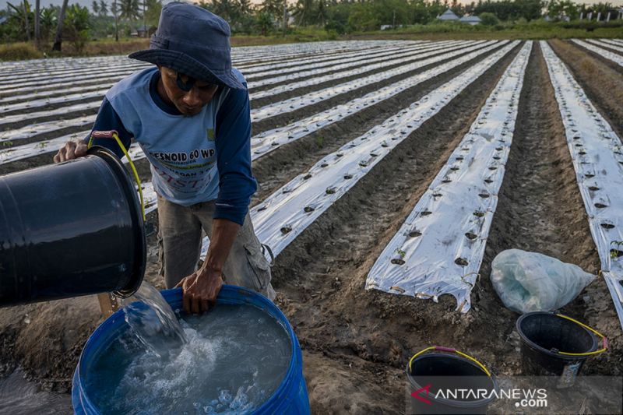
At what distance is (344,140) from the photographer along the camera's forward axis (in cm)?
611

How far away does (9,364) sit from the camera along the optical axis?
2.35 m

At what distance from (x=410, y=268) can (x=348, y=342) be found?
713mm

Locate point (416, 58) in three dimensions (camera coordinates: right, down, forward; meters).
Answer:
(4.01, -5.69, 16.27)

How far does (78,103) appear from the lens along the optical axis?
24.9ft

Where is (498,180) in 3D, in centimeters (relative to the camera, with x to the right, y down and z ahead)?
(188, -27, 429)

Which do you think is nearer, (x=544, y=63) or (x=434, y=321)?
(x=434, y=321)

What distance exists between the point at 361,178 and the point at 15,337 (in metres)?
3.19

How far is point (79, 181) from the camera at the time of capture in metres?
1.21

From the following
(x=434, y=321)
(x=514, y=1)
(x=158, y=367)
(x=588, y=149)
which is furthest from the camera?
(x=514, y=1)

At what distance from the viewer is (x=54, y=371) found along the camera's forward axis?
2268 millimetres

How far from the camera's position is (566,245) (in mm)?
3398

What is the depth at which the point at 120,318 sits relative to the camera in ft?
4.66

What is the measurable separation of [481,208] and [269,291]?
2415 millimetres

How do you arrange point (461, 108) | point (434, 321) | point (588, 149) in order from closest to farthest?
point (434, 321), point (588, 149), point (461, 108)

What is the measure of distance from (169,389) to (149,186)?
10.6 ft

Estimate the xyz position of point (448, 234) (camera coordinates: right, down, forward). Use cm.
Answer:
(103, 21, 322)

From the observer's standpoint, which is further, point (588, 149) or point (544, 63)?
point (544, 63)

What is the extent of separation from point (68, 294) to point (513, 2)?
74.2m

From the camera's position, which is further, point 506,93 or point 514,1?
point 514,1

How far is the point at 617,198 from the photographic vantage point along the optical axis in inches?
148

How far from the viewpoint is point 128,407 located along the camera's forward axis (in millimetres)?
1244

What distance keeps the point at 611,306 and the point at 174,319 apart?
2499 mm
